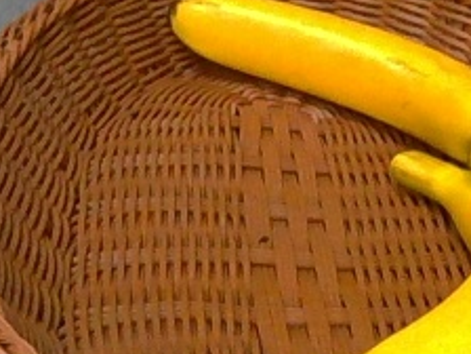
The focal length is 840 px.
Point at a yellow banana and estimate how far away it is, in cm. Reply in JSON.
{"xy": [345, 62], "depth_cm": 38.0}
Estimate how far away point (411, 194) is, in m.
0.348
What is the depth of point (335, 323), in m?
0.290
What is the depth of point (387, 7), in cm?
42.0
